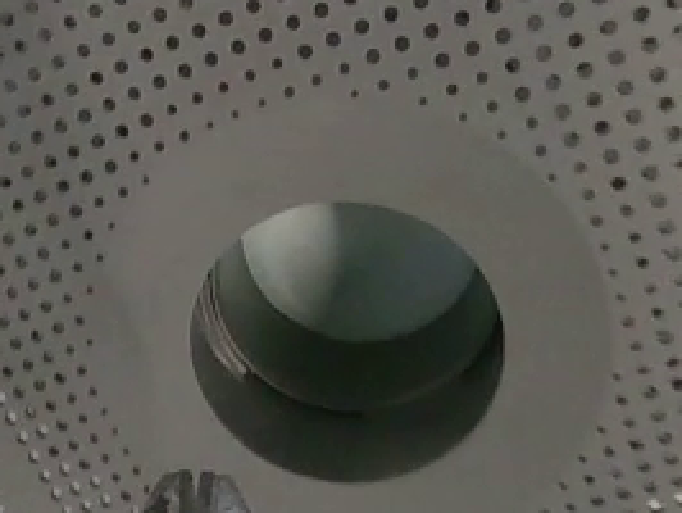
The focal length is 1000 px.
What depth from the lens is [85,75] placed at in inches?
6.15

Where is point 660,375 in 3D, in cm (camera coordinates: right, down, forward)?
(5.1, 1.9, 16.8)

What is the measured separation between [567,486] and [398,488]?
29 millimetres

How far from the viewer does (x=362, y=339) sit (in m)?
0.24

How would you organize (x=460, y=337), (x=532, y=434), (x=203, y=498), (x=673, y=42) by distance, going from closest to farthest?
1. (x=203, y=498)
2. (x=673, y=42)
3. (x=532, y=434)
4. (x=460, y=337)

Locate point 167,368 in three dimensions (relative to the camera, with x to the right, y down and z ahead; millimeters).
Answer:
(-31, 19, 175)

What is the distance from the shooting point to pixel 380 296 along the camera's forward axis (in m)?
0.23

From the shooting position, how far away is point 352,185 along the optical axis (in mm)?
161

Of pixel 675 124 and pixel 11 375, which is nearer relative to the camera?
pixel 675 124

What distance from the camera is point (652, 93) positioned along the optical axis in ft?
0.50

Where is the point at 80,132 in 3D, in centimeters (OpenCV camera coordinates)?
(-4.2, -2.0, 15.9)

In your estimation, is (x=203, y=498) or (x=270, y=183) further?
(x=270, y=183)

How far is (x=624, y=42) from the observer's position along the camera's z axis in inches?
5.90

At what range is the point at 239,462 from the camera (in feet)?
0.60

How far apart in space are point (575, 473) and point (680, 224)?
0.152ft

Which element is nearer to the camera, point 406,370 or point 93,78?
point 93,78

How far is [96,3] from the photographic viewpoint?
15.2cm

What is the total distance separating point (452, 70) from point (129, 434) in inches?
3.37

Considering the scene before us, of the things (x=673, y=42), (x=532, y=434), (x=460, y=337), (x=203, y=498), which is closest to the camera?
(x=203, y=498)

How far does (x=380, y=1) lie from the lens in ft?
0.49

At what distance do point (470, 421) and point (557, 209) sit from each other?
0.04 metres

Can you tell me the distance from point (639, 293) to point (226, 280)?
3.56 inches

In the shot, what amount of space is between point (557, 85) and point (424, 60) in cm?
2.0
